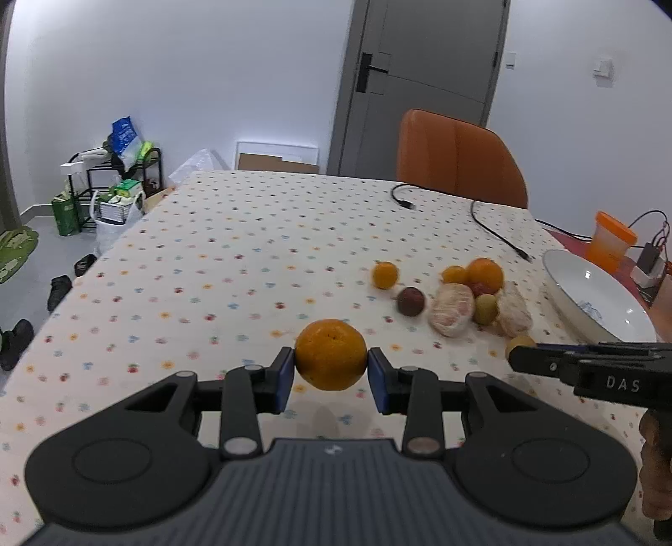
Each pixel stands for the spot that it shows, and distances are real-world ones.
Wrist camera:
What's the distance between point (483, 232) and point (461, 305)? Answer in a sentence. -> Measured point to point, point (483, 232) and point (461, 305) are 10.0in apart.
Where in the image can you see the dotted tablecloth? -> (218, 260)
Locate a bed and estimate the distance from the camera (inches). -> I don't see any bed in this image.
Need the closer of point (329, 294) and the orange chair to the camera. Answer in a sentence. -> Of the orange chair and point (329, 294), the one nearer the lens is point (329, 294).
